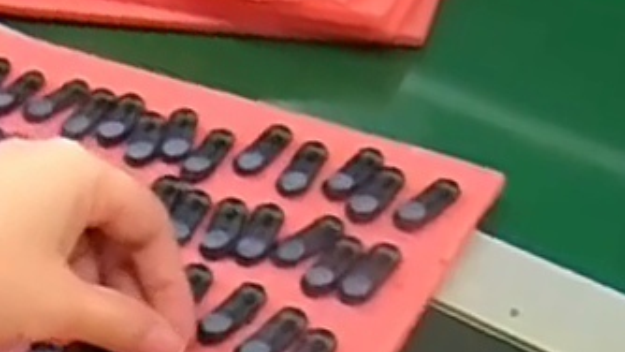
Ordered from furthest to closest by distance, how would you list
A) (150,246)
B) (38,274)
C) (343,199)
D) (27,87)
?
1. (27,87)
2. (343,199)
3. (150,246)
4. (38,274)

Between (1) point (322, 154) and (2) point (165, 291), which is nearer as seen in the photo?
(2) point (165, 291)

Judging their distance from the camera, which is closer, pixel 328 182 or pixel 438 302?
pixel 438 302

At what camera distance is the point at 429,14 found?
61.1 centimetres

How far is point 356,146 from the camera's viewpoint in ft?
1.696

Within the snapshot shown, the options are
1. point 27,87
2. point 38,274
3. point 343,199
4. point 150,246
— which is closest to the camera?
point 38,274

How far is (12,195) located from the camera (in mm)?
395

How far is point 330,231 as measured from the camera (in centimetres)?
48.5

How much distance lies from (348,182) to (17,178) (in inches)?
5.92

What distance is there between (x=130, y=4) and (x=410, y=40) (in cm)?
14.1

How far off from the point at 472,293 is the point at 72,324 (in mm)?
149

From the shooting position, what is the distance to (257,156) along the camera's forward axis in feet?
1.713

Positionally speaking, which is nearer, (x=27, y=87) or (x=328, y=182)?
(x=328, y=182)

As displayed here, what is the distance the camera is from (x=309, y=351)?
17.30 inches

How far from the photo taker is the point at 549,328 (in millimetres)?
444

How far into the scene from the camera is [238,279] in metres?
0.472

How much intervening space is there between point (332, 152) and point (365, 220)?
0.042m

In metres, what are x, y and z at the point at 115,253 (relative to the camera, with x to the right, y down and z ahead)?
(-0.071, 0.028, 0.455)

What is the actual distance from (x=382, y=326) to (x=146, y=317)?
8.4 cm

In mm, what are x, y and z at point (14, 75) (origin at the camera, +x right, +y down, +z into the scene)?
(-137, -46, 585)

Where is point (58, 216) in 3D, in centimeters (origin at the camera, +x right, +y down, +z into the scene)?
(-8.0, 1.3, 39.9)

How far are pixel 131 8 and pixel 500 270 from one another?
0.833 ft

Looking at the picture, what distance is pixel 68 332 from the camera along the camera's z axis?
40.5cm
